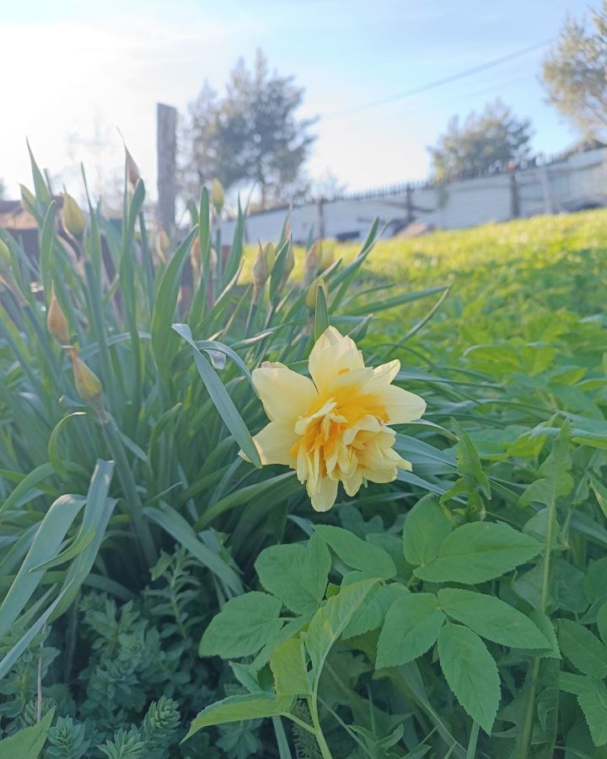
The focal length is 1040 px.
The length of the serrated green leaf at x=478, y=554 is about sixty-five millimetres.
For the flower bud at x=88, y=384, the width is fourteen millimetres.
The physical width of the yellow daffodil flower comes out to eighty-three millimetres.
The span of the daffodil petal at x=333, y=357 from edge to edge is thirty millimetres.
